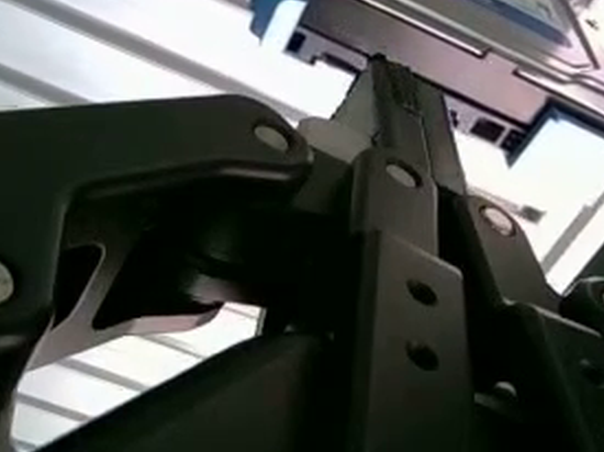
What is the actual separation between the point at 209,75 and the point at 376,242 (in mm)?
298

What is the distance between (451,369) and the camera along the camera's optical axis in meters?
0.086

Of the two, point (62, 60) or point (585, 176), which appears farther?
point (62, 60)

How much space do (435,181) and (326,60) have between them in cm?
9.0

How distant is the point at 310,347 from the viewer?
9.0cm

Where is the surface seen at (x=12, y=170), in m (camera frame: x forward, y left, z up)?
(0.088, 0.029, 0.006)

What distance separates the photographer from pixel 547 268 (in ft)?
1.447

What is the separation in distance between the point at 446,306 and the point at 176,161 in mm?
35

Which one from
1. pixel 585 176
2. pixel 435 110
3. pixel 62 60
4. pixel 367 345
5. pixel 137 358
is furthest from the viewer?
pixel 137 358

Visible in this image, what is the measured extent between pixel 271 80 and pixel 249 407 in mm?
316

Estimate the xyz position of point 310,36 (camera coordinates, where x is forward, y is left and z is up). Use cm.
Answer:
(20.6, -0.2, 4.6)

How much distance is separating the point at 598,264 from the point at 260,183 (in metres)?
1.459

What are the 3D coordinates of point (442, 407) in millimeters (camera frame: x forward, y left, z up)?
(80, -13, -17)

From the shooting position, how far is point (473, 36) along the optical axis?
0.686 ft

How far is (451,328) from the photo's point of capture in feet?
0.303

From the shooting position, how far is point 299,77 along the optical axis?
15.12 inches

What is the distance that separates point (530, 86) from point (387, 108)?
82mm

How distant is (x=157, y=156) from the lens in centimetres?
10.0

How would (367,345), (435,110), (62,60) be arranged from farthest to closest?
1. (62,60)
2. (435,110)
3. (367,345)

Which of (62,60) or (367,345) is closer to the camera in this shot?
(367,345)

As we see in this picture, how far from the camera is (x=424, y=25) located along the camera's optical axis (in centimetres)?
20.4

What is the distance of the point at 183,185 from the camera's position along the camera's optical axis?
3.99 inches

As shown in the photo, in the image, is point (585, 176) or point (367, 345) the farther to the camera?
point (585, 176)
